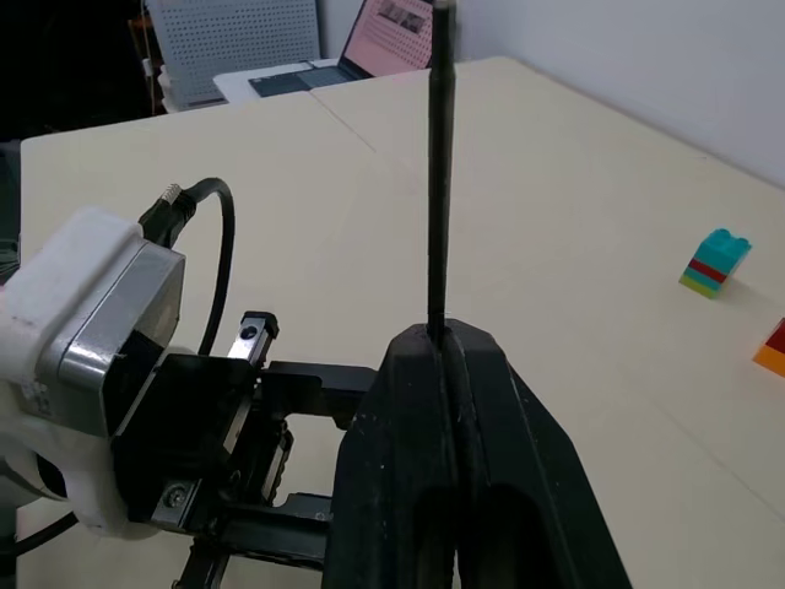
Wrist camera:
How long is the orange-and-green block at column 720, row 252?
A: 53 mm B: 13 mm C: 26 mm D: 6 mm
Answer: A
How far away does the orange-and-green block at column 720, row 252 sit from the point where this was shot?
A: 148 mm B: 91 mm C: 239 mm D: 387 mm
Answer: D
